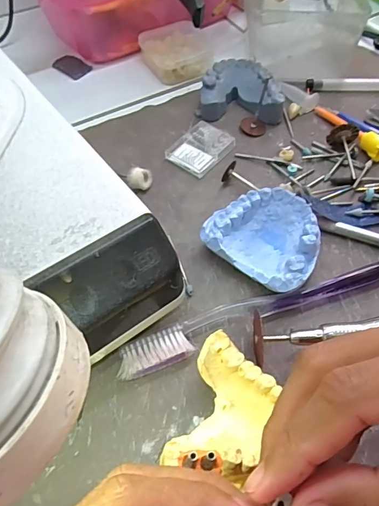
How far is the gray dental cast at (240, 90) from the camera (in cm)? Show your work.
Edges: (199, 97), (284, 97)
Real size ≈ 6.9 cm
Apparent size = 284 - 199 = 85 px
Focal length ≈ 420 px
Depth = focal length × real size / apparent size = 420 × 6.9 / 85 = 34.1 cm
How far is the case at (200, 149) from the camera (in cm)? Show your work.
Edges: (180, 168), (221, 130)
Real size ≈ 4.2 cm
Apparent size = √((221 - 180)² + (168 - 130)²) = 56 px
Depth = focal length × real size / apparent size = 420 × 4.2 / 56 = 31.5 cm
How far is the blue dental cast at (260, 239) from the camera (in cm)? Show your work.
Edges: (216, 210), (309, 277)
Real size ≈ 7.0 cm
Apparent size = √((309 - 216)² + (277 - 210)²) = 115 px
Depth = focal length × real size / apparent size = 420 × 7.0 / 115 = 25.6 cm
